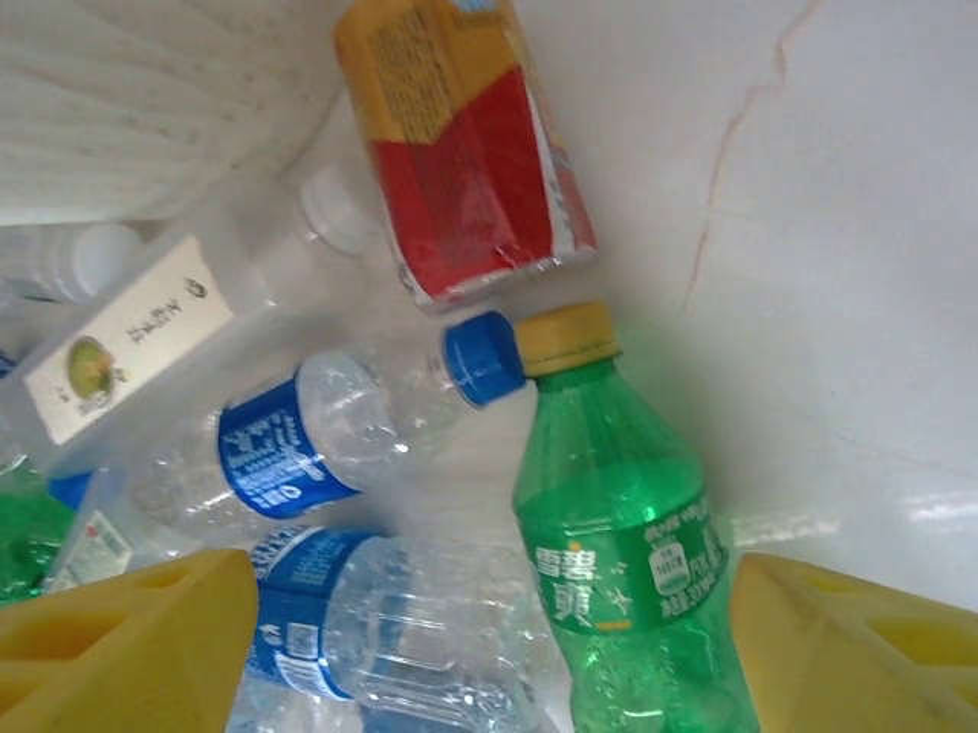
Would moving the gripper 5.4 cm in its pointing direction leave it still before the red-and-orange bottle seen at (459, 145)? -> Yes
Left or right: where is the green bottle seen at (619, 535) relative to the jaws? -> Right
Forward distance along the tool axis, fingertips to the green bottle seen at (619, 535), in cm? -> 5.8 cm
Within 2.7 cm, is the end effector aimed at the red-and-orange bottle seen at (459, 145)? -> No
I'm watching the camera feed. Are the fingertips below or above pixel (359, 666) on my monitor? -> Above
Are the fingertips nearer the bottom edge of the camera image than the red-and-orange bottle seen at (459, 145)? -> Yes
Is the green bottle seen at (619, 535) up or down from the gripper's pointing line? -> Down
